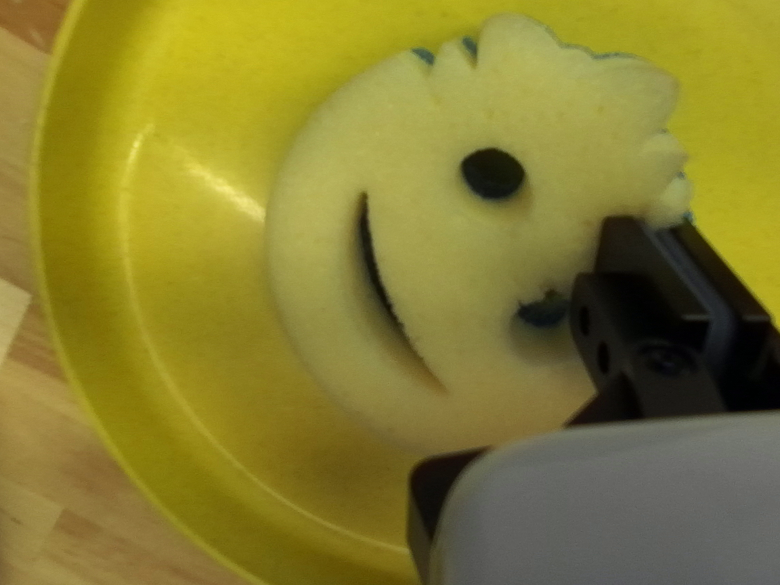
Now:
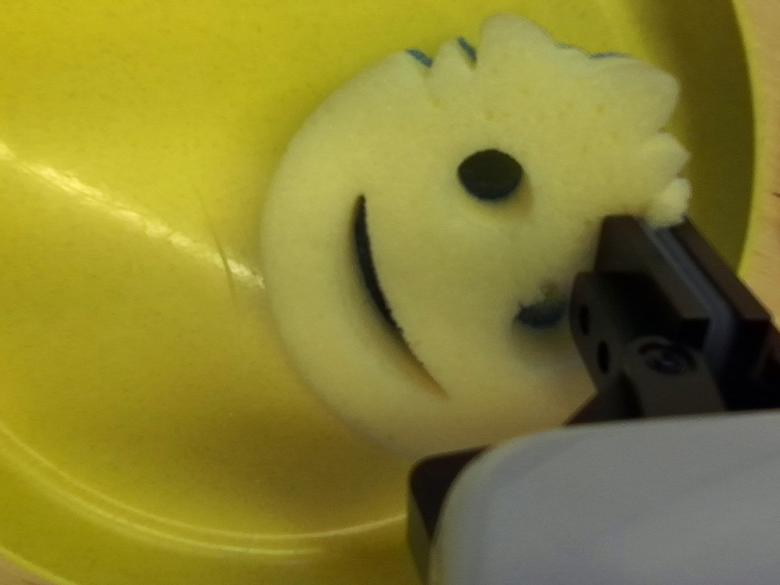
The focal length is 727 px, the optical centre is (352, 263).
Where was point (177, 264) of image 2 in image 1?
hidden
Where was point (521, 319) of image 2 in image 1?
moved
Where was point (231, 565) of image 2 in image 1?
[368, 578]
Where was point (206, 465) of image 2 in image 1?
[354, 481]
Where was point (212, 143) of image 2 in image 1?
hidden
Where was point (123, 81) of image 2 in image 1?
hidden
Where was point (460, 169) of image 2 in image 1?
moved
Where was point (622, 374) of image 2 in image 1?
on the gripper
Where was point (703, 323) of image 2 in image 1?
on the gripper
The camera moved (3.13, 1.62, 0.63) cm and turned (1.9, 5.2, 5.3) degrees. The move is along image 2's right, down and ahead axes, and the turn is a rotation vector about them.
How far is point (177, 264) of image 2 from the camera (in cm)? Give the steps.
In image 1: hidden, so can't triangulate
Depth by eye ≈ 20.6 cm
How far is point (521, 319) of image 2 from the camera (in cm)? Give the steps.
In image 1: it moved, so can't triangulate
Depth by eye ≈ 16.8 cm
